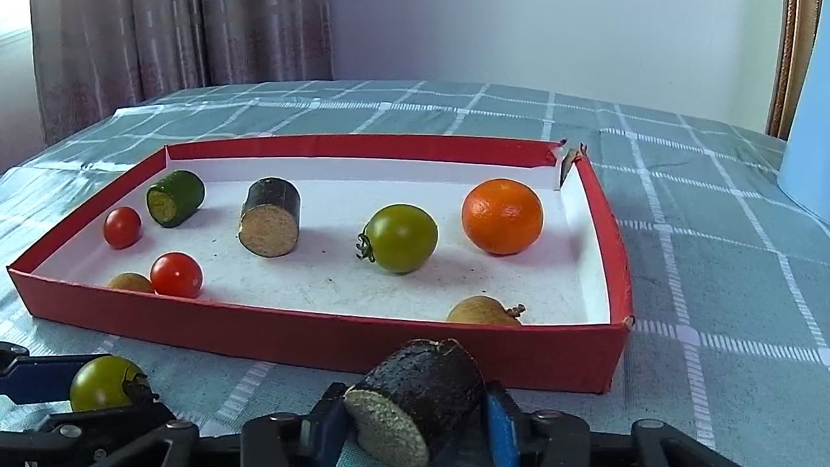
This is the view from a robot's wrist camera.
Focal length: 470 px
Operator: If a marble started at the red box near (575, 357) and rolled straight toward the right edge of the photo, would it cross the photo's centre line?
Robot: No.
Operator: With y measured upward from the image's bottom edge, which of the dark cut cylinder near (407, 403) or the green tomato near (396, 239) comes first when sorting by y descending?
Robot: The green tomato.
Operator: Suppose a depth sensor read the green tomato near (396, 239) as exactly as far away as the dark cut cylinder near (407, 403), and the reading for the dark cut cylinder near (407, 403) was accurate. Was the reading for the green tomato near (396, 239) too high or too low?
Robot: Too low.
